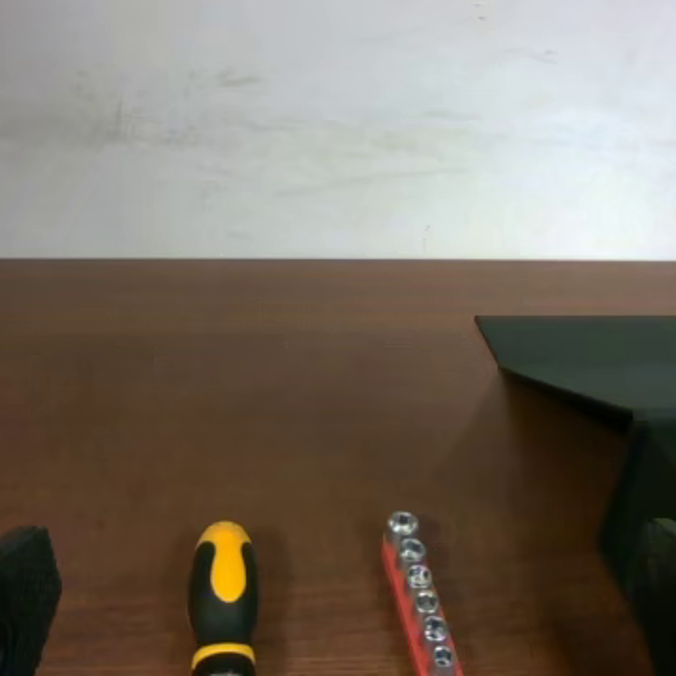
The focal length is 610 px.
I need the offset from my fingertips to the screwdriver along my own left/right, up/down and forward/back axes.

Should be 5.1 centimetres to the left, 13.0 centimetres down and 10.8 centimetres forward.

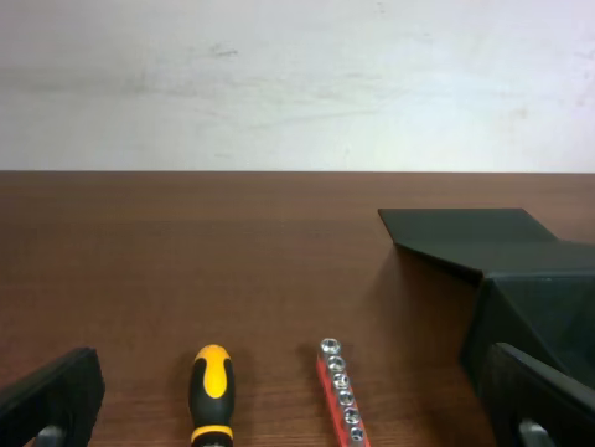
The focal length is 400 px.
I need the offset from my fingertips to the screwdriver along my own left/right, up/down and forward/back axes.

Should be 5.1 centimetres to the left, 12.9 centimetres down and 11.1 centimetres forward.

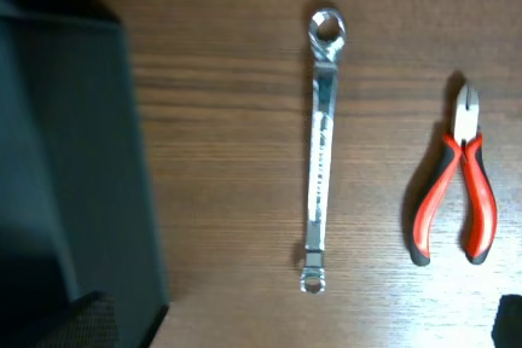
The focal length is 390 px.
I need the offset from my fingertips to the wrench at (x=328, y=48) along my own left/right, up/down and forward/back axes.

Should be 1.1 centimetres to the right, 4.4 centimetres up and 14.0 centimetres forward.

